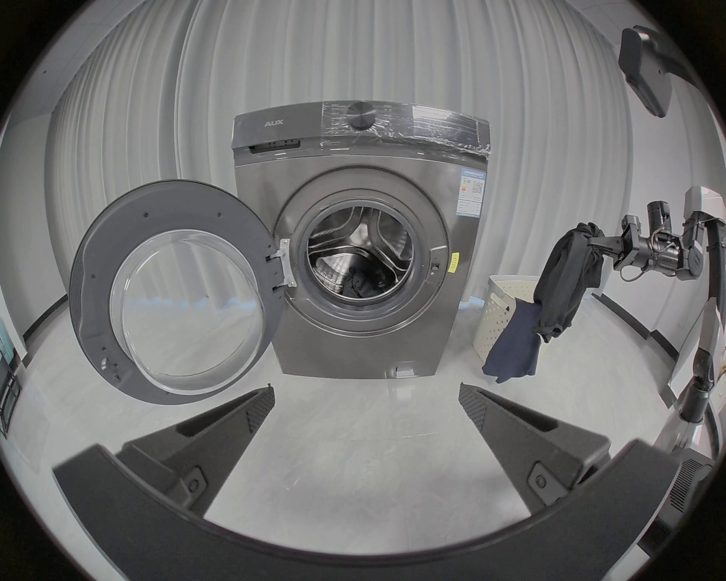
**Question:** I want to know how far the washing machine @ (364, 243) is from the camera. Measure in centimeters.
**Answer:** 74.7 cm

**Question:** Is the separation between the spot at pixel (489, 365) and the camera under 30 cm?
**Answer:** no

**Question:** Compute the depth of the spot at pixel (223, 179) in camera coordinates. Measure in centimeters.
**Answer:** 75.9 cm

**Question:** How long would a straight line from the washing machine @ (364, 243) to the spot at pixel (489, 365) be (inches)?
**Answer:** 26.4 in

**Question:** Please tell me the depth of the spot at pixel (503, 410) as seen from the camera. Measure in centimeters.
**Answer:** 6.0 cm

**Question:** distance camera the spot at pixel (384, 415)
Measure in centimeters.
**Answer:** 58.2 cm

